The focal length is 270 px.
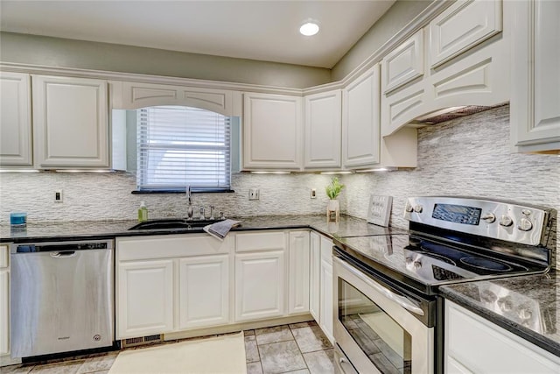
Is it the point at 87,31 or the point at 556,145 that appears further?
the point at 87,31

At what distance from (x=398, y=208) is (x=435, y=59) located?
1.12 meters

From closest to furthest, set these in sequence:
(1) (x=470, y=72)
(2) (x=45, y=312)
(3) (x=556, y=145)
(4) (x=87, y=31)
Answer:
(3) (x=556, y=145), (1) (x=470, y=72), (2) (x=45, y=312), (4) (x=87, y=31)

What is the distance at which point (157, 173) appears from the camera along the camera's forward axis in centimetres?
266

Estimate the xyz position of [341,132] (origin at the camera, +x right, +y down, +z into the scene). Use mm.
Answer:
(568, -499, 2449)

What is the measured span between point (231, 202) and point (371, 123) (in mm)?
1579

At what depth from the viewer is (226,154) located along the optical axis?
2822 millimetres

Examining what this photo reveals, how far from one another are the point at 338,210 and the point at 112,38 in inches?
103

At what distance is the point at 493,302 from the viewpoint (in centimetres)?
82

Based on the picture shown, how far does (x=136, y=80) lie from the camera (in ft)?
7.66

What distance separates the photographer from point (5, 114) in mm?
2080

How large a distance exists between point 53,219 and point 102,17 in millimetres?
1788

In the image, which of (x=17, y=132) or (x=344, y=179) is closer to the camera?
(x=17, y=132)

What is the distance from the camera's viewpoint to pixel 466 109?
4.75 feet

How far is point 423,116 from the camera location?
5.04 feet

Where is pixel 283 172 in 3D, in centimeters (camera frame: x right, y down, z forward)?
(4, -15, 282)

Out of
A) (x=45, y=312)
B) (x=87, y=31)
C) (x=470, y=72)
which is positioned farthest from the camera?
(x=87, y=31)

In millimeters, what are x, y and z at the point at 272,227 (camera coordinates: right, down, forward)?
(-64, 347, 2295)

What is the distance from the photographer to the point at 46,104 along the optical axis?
2.16 metres

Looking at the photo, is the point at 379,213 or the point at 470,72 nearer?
the point at 470,72

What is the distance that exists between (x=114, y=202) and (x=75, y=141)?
63 cm

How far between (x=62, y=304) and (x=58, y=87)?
1.70m

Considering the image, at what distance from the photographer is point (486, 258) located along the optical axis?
4.19 feet
